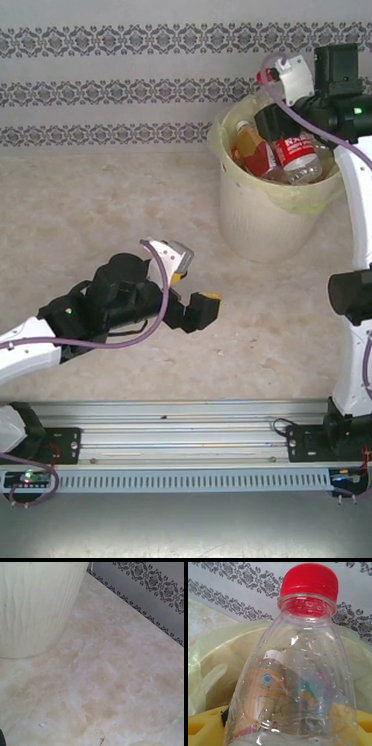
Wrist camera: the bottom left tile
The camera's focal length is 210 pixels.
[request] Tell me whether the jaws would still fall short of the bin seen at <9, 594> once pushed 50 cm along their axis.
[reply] no
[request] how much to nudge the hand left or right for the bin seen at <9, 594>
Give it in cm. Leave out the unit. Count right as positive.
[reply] -12.7
